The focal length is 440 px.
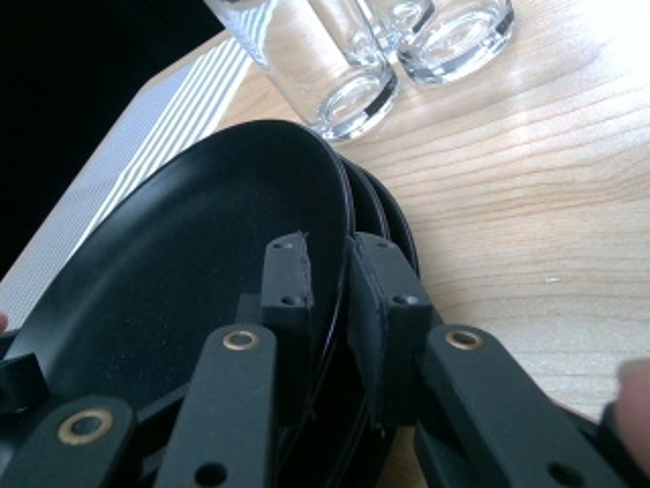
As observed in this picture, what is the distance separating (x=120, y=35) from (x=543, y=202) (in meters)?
1.64

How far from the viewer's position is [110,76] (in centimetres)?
140.0

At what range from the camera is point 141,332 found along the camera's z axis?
0.20 m

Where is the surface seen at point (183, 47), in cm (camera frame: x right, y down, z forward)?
(-49.8, -69.2, 151.7)

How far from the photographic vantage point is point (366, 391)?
0.08m

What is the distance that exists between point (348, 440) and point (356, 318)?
24 millimetres

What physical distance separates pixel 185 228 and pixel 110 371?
78 millimetres

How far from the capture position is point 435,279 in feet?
0.53

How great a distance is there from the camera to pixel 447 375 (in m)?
0.06

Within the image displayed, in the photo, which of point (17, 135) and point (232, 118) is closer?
point (232, 118)

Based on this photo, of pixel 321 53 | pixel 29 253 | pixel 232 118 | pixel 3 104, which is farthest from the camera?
pixel 3 104

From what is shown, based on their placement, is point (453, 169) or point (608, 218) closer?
point (608, 218)

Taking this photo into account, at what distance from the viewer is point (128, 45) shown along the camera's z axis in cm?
146.0

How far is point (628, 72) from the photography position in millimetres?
170

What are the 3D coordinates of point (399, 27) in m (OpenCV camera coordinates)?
(0.035, -0.102, 0.210)

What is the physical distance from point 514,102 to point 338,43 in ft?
0.28

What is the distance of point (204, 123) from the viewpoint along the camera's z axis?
1.347 feet
